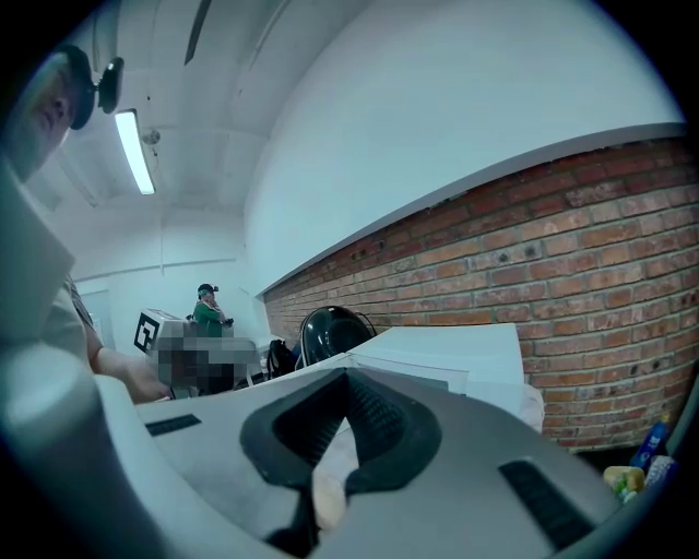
[request] how far away is the point at column 301, row 257 from the camera in this shot
[reply] The point at column 301, row 257 sits about 39.8 in away.
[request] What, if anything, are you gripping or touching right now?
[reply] A pale object seems to be between my black gripper fingers, but I can't tell what it is.
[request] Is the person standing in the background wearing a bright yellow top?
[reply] No, the person in the background is wearing a green top.
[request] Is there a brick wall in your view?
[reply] Yes, there is a brick wall on the right.
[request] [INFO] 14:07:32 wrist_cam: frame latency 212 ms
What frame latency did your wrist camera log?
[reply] 212 ms
[request] Distance from camera to the spot at column 441, row 349: does it exceed 20 in? Reply YES or NO.
[reply] NO.
